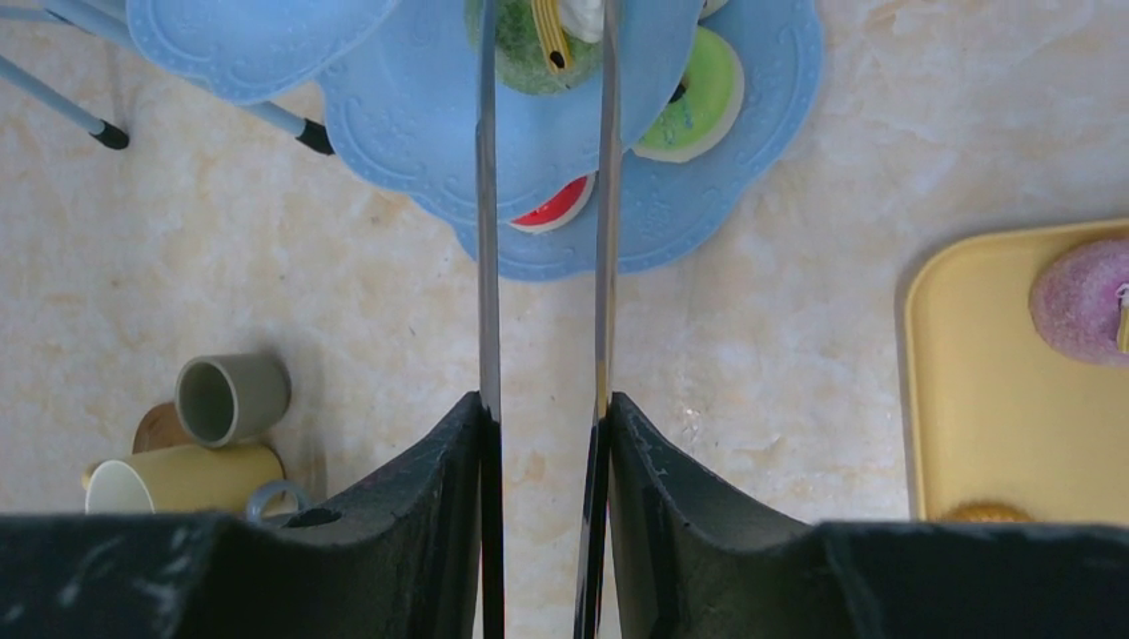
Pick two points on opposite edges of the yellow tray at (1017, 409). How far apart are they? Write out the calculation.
Real size: about 12.7 cm
Edge pixels: (1016, 232), (1016, 506)
Apparent size = 506 - 232 = 274 px
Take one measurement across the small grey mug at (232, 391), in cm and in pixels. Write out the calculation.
Real size: about 6.1 cm
Edge pixels: (232, 354), (232, 441)
Apparent size = 441 - 354 = 87 px
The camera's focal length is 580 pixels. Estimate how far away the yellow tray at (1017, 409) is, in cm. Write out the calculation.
Distance = focal length * real size / apparent size = 580 * 12.7 / 274 = 26.9 cm
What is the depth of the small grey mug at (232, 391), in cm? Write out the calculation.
Distance = focal length * real size / apparent size = 580 * 6.1 / 87 = 40.7 cm
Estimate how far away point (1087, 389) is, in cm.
25.4
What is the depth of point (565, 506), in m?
0.360
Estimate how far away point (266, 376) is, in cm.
42.9
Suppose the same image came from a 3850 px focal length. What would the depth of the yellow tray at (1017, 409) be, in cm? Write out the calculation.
Distance = focal length * real size / apparent size = 3850 * 12.7 / 274 = 178.4 cm
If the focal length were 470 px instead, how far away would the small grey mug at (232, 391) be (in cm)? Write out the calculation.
Distance = focal length * real size / apparent size = 470 * 6.1 / 87 = 33.0 cm
